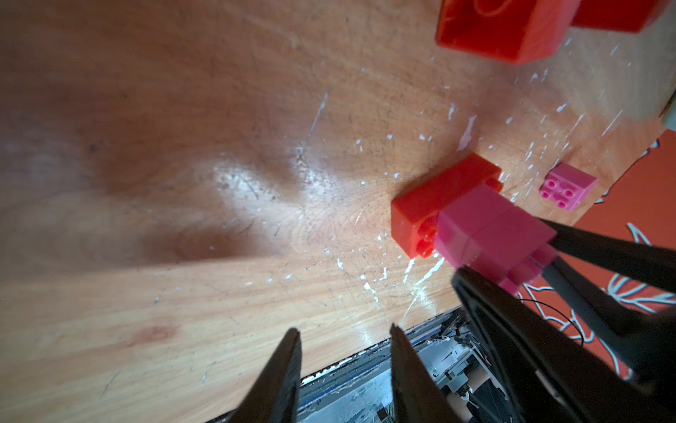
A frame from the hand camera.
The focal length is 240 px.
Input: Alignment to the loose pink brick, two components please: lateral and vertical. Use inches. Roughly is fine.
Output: right by 8, up by 0
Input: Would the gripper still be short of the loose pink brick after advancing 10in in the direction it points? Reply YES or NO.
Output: NO
